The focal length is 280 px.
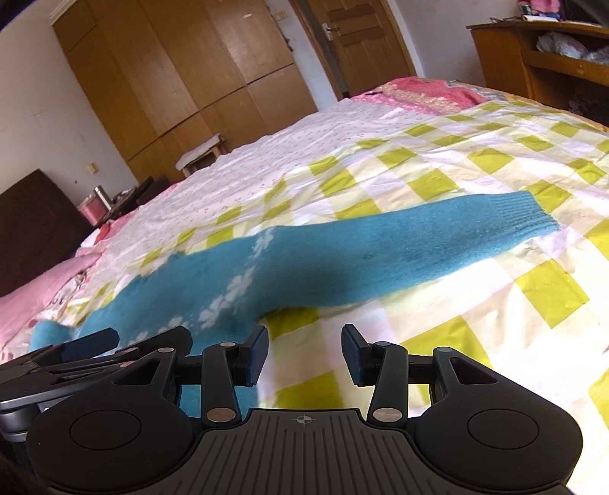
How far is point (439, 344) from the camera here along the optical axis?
0.622 feet

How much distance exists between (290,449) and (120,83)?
267.8 cm

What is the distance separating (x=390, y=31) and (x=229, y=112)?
1801 millimetres

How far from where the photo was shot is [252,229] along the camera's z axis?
1.466 ft

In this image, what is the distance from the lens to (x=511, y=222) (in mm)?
231

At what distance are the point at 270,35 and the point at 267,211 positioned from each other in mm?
2008

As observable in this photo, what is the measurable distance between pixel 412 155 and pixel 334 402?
0.389 meters

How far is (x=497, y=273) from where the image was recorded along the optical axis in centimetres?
20.4

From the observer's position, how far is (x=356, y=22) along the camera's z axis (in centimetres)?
188.6

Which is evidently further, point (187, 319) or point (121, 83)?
point (121, 83)

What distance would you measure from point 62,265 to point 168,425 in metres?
1.311

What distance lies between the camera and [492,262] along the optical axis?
214 millimetres

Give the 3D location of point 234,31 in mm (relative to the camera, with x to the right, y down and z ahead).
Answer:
(-535, -1753, 1567)

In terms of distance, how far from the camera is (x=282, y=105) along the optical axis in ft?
6.560

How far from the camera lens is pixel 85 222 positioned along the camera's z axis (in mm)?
1337

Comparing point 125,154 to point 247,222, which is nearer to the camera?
point 247,222

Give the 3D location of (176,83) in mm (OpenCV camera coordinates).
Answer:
(-1018, -1416, 1748)

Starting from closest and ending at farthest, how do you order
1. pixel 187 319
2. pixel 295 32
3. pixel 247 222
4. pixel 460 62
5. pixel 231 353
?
pixel 231 353
pixel 187 319
pixel 247 222
pixel 460 62
pixel 295 32

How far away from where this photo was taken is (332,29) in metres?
1.877

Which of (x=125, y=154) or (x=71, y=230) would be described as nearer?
(x=71, y=230)

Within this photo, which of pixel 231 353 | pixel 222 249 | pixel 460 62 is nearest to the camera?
pixel 231 353

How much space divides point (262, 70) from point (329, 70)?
784 millimetres

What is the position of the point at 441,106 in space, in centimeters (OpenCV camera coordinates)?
(36.0, -41.7, 60.6)
